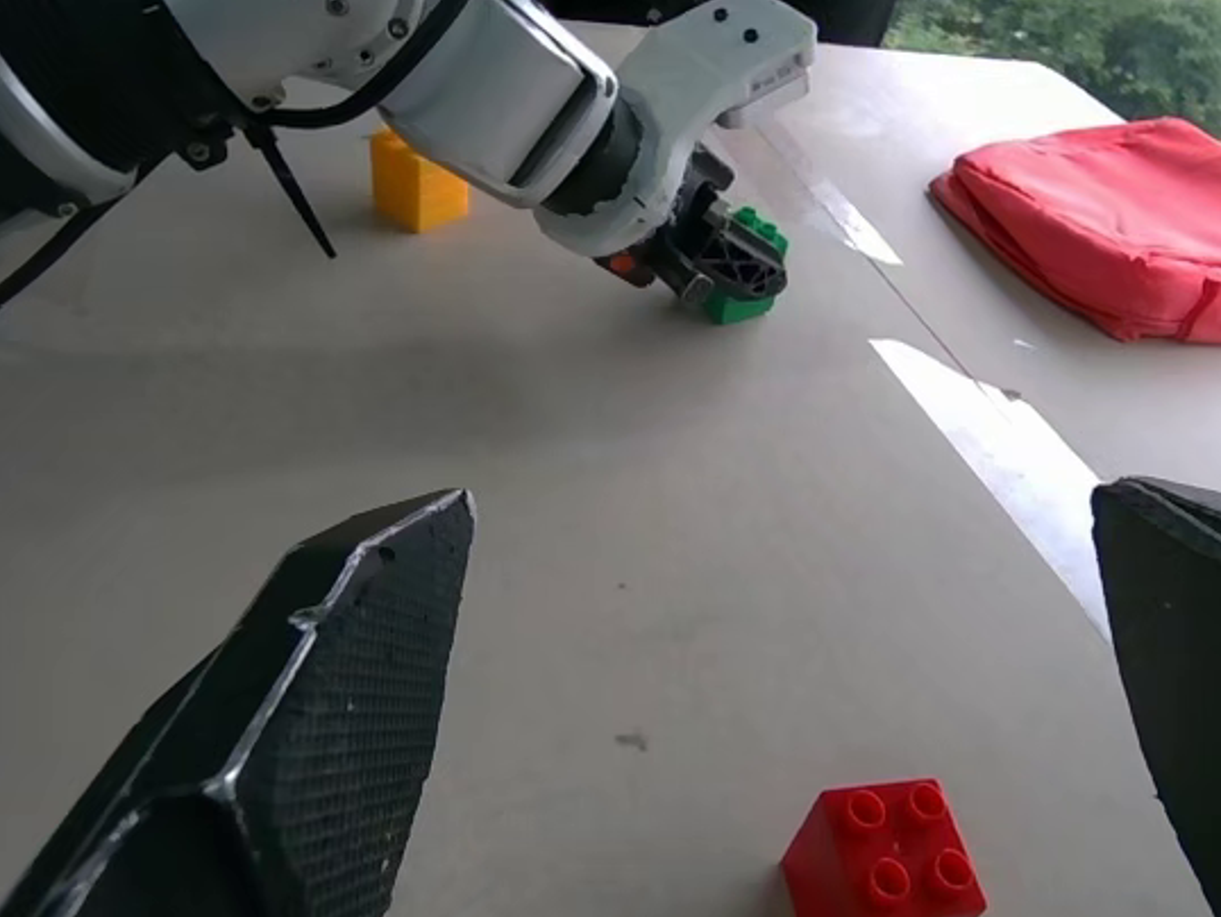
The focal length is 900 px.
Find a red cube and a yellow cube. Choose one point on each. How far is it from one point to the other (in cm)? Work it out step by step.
Red cube: at (874, 868), depth ≈ 19.5 cm
Yellow cube: at (416, 194), depth ≈ 40.4 cm
Difference in the image plane ≈ 26.1 cm
Depth difference = 40.4 − 19.5 = 20.9 cm
Straight-line distance = √(difference in the image plane² + depth difference²) = √(26.1² + 20.9²) = 33.4 cm
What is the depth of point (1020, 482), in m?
0.370
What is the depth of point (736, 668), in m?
0.272
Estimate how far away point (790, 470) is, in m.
0.348
